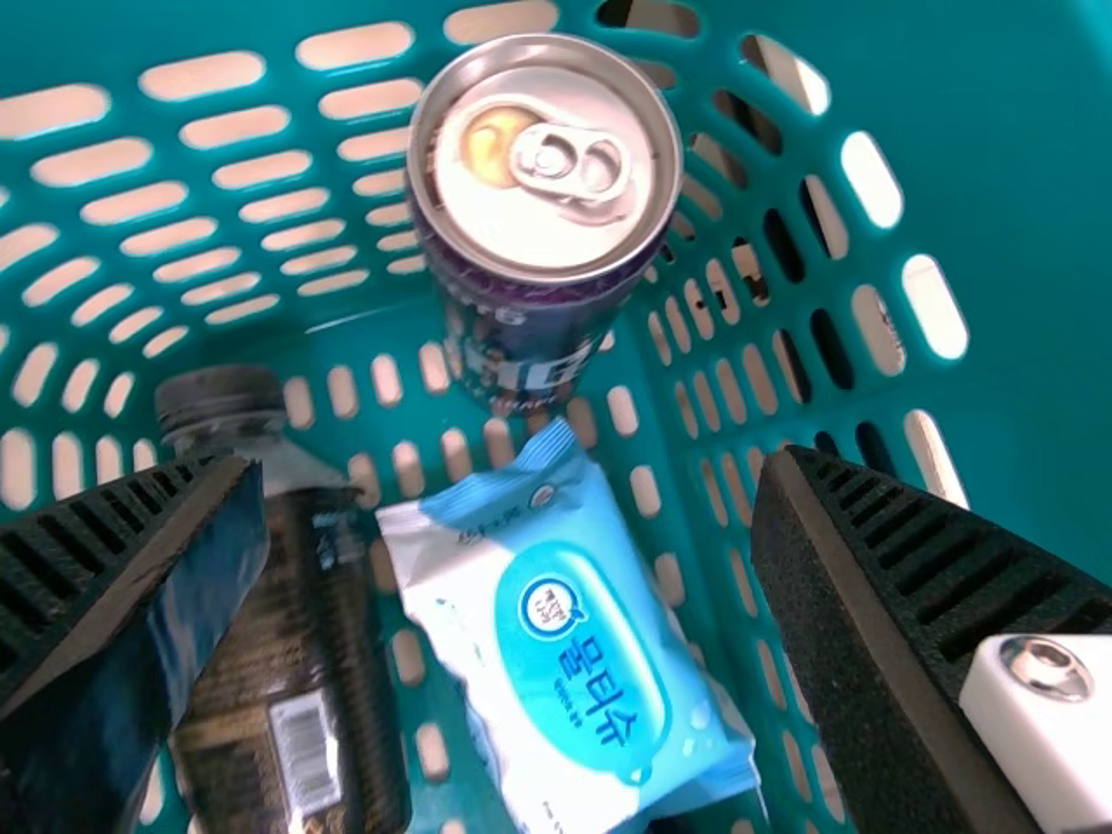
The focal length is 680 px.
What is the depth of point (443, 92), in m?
0.14
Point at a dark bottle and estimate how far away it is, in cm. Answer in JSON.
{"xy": [287, 739], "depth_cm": 19.7}
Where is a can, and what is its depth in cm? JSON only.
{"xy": [546, 155], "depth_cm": 13.8}
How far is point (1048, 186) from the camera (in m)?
0.11
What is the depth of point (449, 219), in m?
0.14
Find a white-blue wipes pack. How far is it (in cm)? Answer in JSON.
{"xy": [600, 728], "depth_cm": 21.7}
